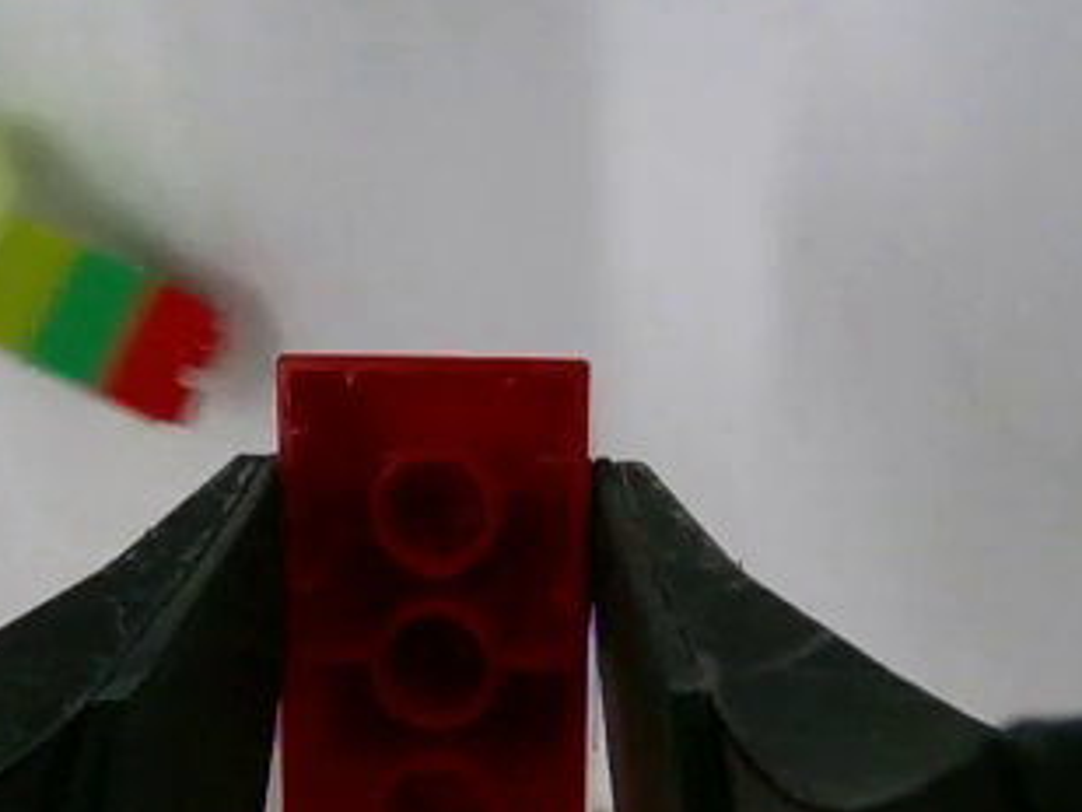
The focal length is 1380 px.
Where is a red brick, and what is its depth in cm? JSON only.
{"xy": [432, 673], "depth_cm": 13.3}
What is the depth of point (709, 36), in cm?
27.1
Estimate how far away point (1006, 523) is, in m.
0.31
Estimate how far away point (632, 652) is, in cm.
10.4
